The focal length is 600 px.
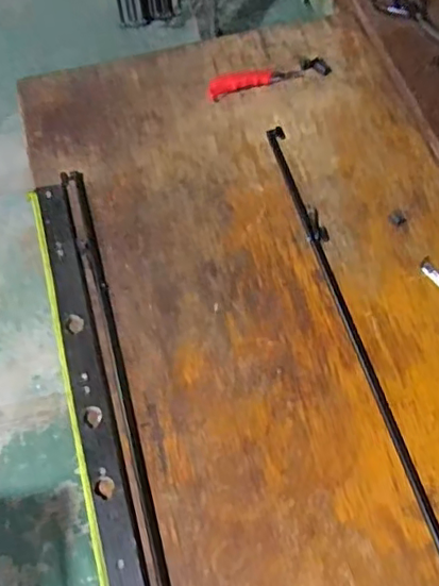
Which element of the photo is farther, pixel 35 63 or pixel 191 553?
pixel 35 63

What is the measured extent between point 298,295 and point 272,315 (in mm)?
52

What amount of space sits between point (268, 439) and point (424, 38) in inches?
33.08

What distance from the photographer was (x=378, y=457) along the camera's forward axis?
73.2 cm

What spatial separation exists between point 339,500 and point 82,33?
2.331 m

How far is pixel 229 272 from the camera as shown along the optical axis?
92.0 centimetres

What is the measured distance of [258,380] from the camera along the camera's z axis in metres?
0.808

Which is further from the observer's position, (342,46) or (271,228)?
(342,46)

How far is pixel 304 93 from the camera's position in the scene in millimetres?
1137

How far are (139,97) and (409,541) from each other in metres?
0.873

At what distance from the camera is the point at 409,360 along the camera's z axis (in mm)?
816

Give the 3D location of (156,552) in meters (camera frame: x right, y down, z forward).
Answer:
(-0.076, 0.311, 0.673)

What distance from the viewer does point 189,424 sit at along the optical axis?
2.540ft

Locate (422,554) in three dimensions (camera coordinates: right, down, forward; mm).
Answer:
(242, 309, 658)

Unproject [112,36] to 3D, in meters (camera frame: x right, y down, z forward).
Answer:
(-0.401, -0.926, 2.509)

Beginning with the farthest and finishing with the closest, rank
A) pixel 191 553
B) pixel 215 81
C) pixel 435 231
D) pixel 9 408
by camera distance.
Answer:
pixel 9 408
pixel 215 81
pixel 435 231
pixel 191 553

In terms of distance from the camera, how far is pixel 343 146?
1062 millimetres

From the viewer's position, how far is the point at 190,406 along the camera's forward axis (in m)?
0.790

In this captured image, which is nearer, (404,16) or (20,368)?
(404,16)

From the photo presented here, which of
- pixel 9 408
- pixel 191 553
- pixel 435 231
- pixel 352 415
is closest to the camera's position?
pixel 191 553

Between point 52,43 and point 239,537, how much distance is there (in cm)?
233.4

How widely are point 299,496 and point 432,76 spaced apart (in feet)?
2.654

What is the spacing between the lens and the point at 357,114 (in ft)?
3.645
